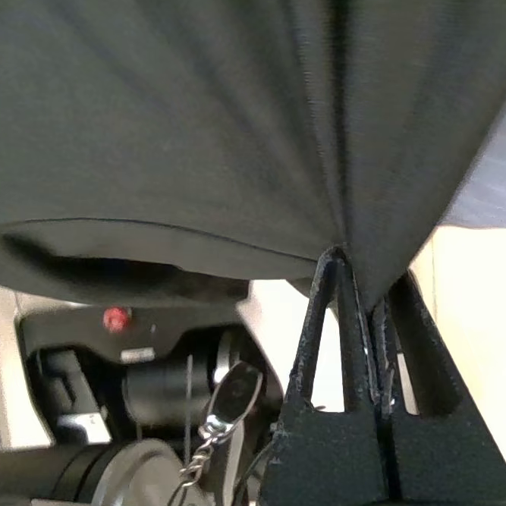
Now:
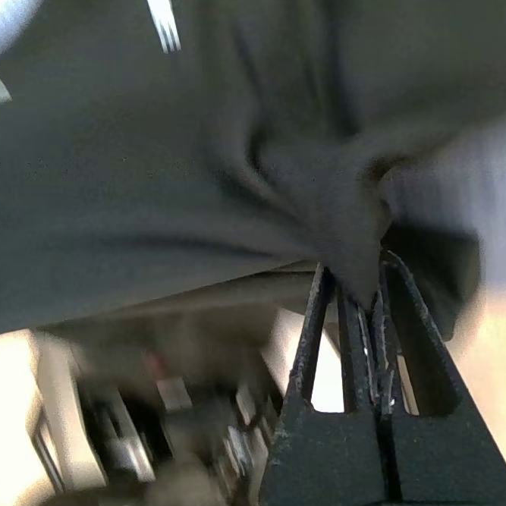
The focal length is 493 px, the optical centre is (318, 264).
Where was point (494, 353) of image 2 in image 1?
[498, 331]
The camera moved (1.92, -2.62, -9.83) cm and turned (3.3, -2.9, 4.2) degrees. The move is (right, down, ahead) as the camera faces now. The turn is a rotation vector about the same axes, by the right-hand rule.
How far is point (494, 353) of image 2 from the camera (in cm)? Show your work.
Same point in image 1: (498, 331)
Lens distortion: small
With the camera's turn undone = (498, 331) rotated by (-3.3, 2.9, -4.2) degrees = (534, 347)
Disparity in x = 534 - 494 = 40 px
Pixels from centre = 534 - 318 = 216 px
Depth = (focal length * move right - pixels from centre * move ahead) / disparity = (493 * 1.92 - 216 * (-9.83)) / 40 = (946.56 - (-2123.28)) / 40 = 3069.84 / 40 = 76.7 cm
